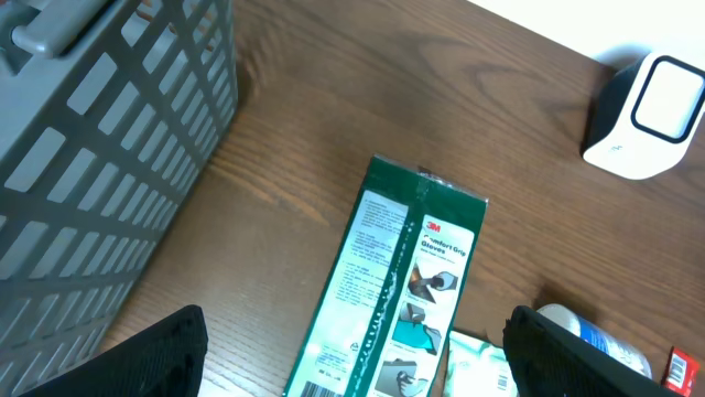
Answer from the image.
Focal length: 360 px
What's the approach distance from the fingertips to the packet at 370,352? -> 17.2 cm
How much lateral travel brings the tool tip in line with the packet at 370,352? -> 1.5 cm to the right
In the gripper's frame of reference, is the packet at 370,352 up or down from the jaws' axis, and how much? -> 21.1 cm down
